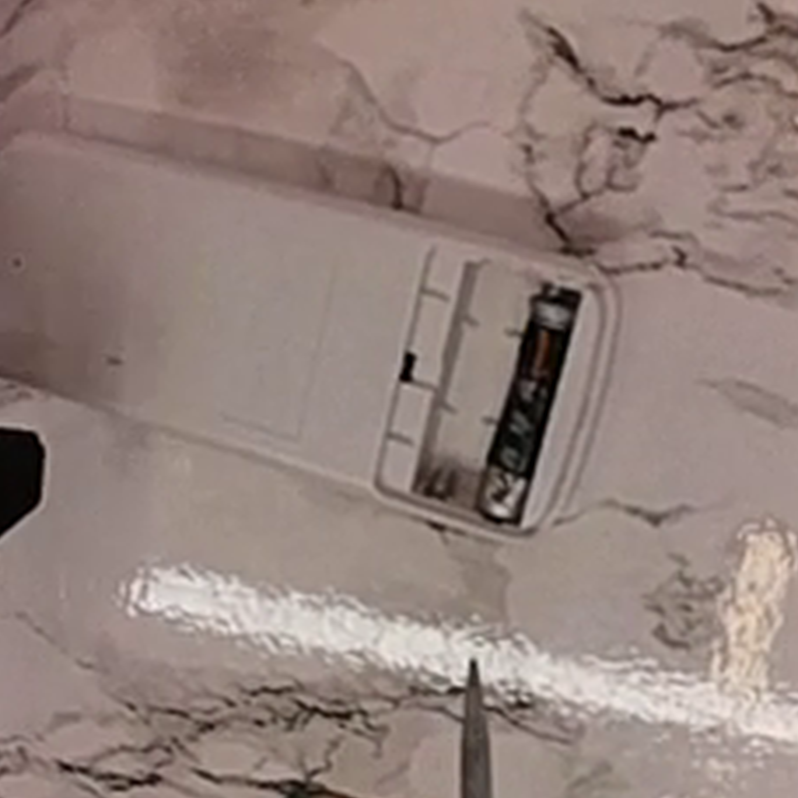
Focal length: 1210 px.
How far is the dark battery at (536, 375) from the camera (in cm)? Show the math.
True span ≈ 4.4 cm
Endpoints: (496, 518), (561, 290)
Span in pixels = √((561 - 496)² + (518 - 290)²) = 237 px
Distance from the camera = focal length · true span / span in pixels = 1210 · 4.4 / 237 = 22.5 cm
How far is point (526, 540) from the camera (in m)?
0.239
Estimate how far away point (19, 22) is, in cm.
23.9
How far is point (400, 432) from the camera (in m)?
0.222
